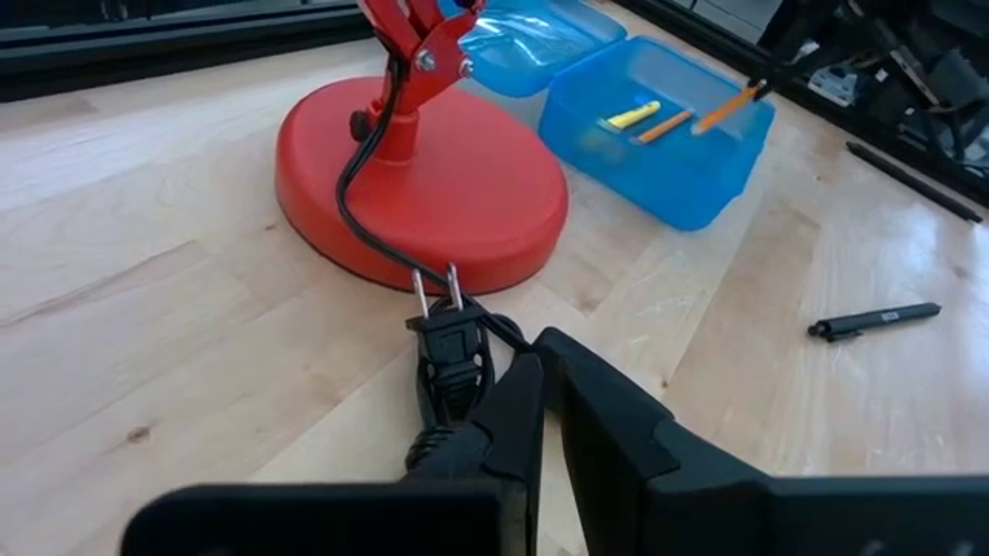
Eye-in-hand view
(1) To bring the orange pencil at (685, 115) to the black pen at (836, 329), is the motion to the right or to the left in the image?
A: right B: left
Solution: A
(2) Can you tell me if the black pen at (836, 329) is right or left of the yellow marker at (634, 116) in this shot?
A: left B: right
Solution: B
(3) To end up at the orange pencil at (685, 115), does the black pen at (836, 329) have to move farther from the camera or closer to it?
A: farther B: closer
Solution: A
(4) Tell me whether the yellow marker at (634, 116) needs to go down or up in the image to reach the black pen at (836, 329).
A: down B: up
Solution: A
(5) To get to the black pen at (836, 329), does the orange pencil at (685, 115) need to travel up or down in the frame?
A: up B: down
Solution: B
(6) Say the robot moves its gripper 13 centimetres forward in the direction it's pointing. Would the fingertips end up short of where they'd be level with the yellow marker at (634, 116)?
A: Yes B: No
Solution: A
